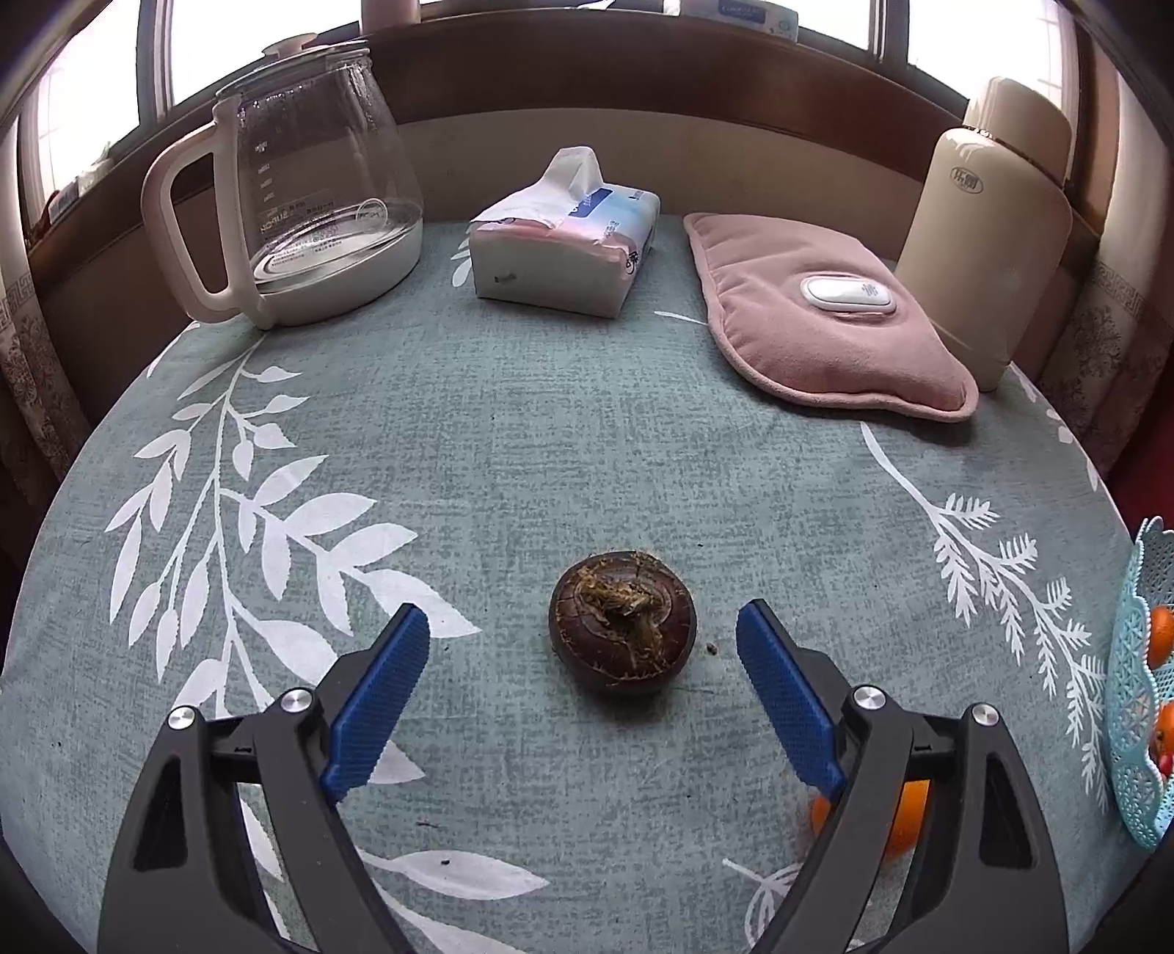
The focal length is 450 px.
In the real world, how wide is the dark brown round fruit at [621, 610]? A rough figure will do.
0.04 metres
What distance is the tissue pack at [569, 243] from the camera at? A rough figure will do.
0.22 metres
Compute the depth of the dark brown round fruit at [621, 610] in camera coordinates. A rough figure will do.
0.11 metres
